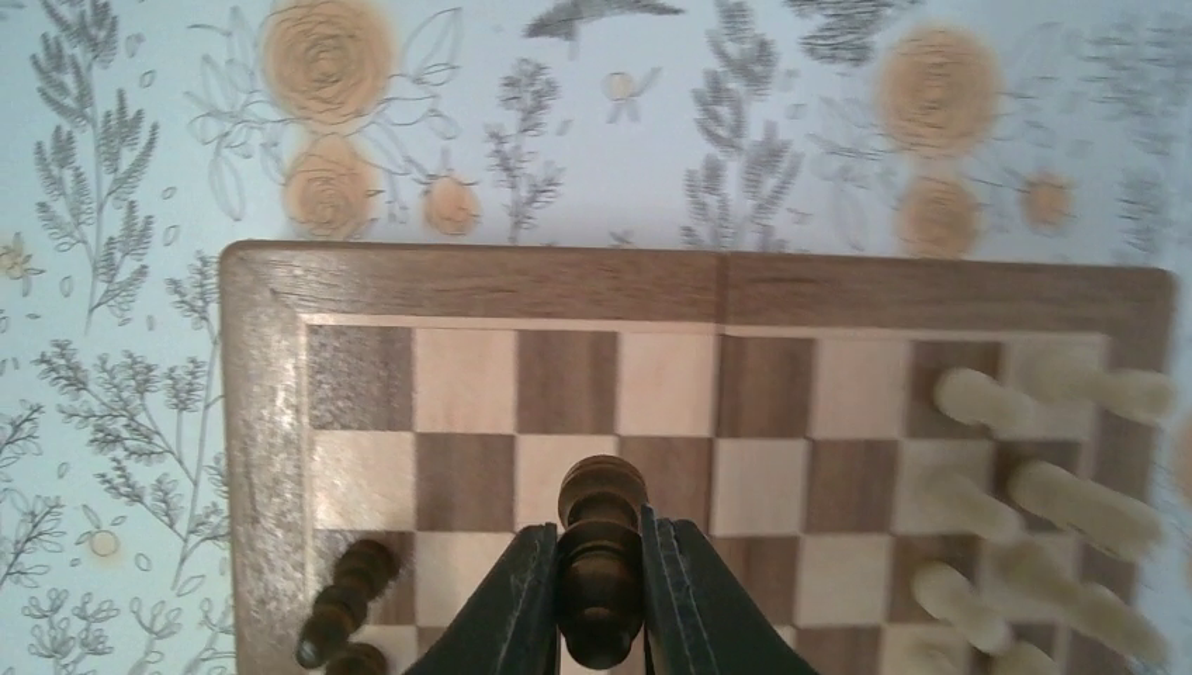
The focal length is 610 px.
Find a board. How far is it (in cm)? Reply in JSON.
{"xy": [440, 369], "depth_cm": 17.5}
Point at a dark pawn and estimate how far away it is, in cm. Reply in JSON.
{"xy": [602, 492], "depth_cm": 9.9}
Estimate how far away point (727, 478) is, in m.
0.183
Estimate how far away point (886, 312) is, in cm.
17.9
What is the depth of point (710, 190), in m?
0.195
